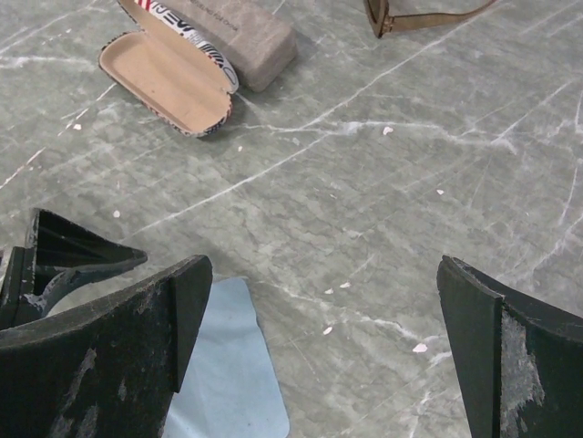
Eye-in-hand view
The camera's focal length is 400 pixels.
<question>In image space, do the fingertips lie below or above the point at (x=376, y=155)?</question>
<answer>In the shot, the fingertips are below the point at (x=376, y=155).</answer>
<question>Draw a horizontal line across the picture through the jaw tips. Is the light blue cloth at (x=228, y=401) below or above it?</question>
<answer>The light blue cloth at (x=228, y=401) appears below the jaw tips in the picture.</answer>
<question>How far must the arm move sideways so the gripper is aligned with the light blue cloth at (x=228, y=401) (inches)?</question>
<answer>The off-center distance of the light blue cloth at (x=228, y=401) from the gripper centerline is 3.3 in to the left.</answer>
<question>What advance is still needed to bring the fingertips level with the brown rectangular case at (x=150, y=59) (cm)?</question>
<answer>Depth-wise, along the approach, the brown rectangular case at (x=150, y=59) lies in front of the fingers by 31.3 cm.</answer>
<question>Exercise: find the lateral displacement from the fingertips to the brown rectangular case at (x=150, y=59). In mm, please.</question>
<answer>The left/right displacement of the brown rectangular case at (x=150, y=59) relative to the tool tip is 195 mm to the left.</answer>
